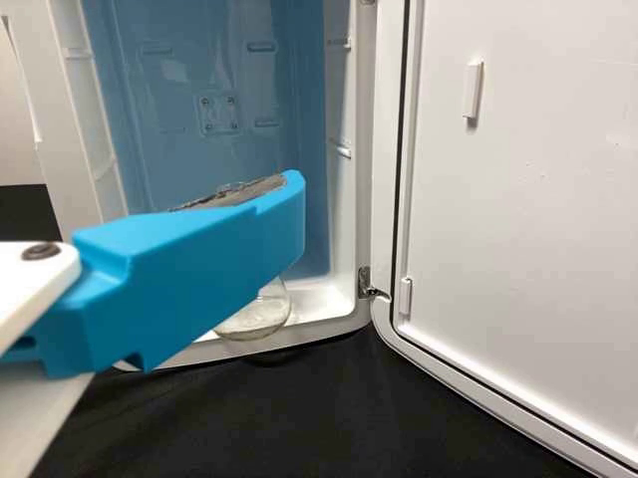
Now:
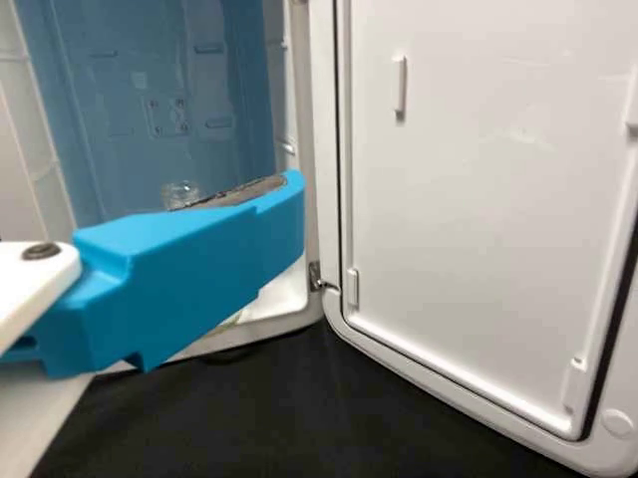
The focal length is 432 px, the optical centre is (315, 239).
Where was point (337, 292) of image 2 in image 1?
[387, 300]
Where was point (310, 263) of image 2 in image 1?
[359, 268]
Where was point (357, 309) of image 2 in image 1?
[408, 318]
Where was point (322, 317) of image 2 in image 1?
[370, 324]
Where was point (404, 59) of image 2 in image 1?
[481, 63]
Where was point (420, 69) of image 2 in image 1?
[497, 74]
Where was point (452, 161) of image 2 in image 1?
[527, 173]
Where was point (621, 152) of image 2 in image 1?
out of view
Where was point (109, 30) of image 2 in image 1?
[165, 27]
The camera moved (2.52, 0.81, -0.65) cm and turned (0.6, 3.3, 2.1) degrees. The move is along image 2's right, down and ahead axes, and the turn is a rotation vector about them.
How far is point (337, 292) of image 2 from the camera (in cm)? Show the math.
In image 1: (387, 300)
Lens distortion: small
Corrected for the turn = (387, 300) rotated by (-0.6, -3.3, -2.1) degrees = (364, 302)
Disparity in x = 364 - 337 = 27 px
Pixels from centre = 364 - 315 = 49 px
Depth = (focal length * move right - pixels from centre * move ahead) / disparity = (432 * 2.52 - 49 * (-0.65)) / 27 = (1088.64 - (-31.85)) / 27 = 1120.49 / 27 = 41.5 cm
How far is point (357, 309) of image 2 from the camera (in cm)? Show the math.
In image 1: (408, 318)
Lens distortion: small
Corrected for the turn = (408, 318) rotated by (-0.6, -3.3, -2.1) degrees = (385, 319)
Disparity in x = 385 - 357 = 28 px
Pixels from centre = 385 - 315 = 70 px
Depth = (focal length * move right - pixels from centre * move ahead) / disparity = (432 * 2.52 - 70 * (-0.65)) / 28 = (1088.64 - (-45.5)) / 28 = 1134.14 / 28 = 40.5 cm
